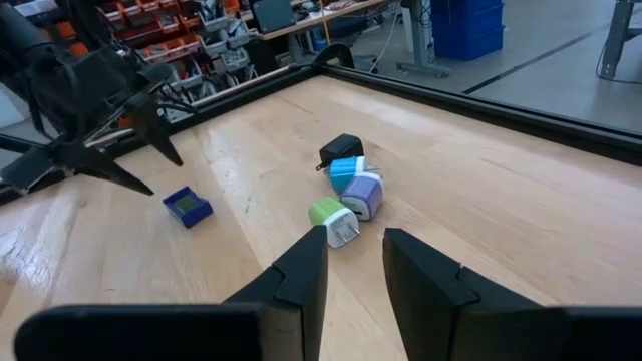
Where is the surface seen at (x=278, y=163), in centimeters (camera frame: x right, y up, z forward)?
(-5.8, 2.5, 42.6)

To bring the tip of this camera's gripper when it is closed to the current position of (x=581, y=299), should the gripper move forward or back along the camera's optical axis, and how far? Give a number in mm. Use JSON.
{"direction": "forward", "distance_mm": 82}

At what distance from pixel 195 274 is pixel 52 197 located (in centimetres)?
40.0

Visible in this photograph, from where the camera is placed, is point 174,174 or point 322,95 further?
point 322,95

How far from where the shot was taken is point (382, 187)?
30.1 centimetres

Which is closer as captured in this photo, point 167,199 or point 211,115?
point 167,199

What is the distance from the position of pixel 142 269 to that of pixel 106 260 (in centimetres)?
6.1

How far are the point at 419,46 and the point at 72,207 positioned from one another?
3.167 metres

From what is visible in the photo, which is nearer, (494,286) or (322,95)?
(494,286)

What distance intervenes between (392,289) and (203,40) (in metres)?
2.325

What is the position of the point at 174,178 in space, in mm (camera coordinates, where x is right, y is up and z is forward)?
(-213, 6, 466)

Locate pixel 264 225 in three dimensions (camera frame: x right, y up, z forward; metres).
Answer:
(-0.059, -0.042, 0.327)

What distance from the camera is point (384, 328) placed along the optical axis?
0.206 metres

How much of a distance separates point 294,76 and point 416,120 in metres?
0.364

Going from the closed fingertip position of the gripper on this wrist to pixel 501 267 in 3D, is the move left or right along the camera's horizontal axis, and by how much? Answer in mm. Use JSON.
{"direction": "right", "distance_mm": 111}

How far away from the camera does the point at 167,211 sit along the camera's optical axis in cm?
39.7

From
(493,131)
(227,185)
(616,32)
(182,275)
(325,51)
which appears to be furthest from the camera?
(616,32)

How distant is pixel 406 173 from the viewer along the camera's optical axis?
339 millimetres

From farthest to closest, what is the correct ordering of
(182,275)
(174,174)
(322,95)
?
(322,95) > (174,174) > (182,275)

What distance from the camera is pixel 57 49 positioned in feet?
0.973

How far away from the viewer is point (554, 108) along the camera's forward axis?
78.03 inches

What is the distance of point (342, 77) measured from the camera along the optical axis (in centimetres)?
65.3

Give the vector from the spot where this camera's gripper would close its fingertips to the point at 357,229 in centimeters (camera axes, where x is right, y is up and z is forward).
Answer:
(1.8, -1.9, 16.3)

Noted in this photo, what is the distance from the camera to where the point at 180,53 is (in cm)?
205.9

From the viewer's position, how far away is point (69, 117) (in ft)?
0.962

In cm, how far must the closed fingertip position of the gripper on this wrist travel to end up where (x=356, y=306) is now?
13.3

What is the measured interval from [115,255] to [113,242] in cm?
3.0
